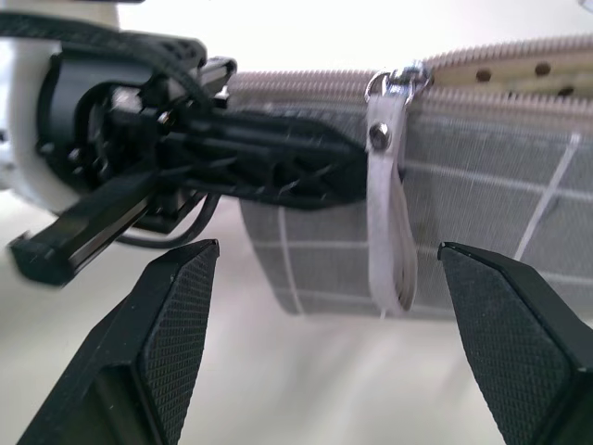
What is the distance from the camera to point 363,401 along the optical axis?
0.552ft

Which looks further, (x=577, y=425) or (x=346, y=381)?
(x=346, y=381)

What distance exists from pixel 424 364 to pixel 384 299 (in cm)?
6.5

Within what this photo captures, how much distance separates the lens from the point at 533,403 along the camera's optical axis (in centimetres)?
6.3

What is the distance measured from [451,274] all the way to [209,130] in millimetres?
80

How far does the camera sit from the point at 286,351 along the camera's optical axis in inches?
7.18

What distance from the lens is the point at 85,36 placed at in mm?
98

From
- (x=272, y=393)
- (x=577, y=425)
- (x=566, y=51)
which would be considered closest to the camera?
(x=577, y=425)

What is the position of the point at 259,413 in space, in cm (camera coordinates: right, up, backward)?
(-1.4, -8.7, -16.5)

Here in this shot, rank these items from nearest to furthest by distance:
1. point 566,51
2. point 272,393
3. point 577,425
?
point 577,425, point 566,51, point 272,393

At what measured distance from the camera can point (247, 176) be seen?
0.116 m

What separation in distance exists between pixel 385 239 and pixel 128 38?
9.7 centimetres

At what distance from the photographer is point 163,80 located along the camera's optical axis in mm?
106

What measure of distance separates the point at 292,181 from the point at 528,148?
7.4 centimetres

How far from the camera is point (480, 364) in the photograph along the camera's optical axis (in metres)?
0.080

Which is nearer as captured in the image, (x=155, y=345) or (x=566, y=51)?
(x=155, y=345)

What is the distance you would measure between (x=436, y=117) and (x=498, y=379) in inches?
2.90

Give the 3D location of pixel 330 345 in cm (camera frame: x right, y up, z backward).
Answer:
(2.0, -6.2, -18.5)

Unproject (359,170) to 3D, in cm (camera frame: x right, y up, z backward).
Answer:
(2.1, 1.6, -11.3)

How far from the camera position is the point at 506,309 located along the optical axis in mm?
71

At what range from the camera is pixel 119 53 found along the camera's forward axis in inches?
4.02

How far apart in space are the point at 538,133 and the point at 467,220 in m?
0.037

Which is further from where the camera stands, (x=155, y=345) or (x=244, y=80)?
(x=244, y=80)
